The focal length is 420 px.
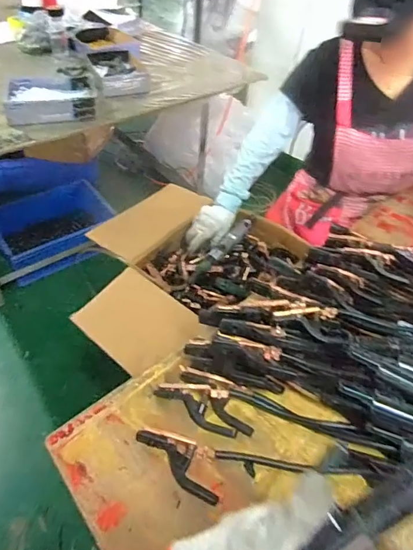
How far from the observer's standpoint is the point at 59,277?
1.717 meters

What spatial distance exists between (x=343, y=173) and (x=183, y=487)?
78.5 cm

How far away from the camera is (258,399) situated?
0.632m

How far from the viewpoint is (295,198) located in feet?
3.986

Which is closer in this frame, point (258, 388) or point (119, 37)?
point (258, 388)

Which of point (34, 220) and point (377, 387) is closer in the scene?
point (377, 387)

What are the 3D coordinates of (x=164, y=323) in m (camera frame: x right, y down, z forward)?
(-0.094, 0.092, 0.931)

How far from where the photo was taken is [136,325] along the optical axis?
3.046ft

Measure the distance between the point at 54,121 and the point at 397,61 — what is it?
931mm

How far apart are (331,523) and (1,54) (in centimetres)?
183.9

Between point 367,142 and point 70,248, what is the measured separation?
1.229 meters

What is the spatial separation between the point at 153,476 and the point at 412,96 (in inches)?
34.32

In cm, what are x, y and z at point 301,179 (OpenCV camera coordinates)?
(27.8, -29.5, 122.9)

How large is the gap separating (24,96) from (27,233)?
89.4cm

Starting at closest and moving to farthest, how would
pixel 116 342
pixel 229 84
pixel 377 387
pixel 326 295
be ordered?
pixel 377 387 → pixel 326 295 → pixel 116 342 → pixel 229 84

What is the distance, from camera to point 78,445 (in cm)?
58.6

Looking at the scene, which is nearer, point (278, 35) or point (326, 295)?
point (326, 295)

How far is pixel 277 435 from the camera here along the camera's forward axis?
623mm

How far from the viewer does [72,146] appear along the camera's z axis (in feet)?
6.916

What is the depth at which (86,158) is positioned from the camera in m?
2.178

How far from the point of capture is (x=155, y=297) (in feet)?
3.134

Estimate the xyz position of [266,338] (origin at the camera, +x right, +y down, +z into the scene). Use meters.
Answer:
(0.086, 0.083, 0.652)

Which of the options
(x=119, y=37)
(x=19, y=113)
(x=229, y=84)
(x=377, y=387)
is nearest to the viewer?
(x=377, y=387)
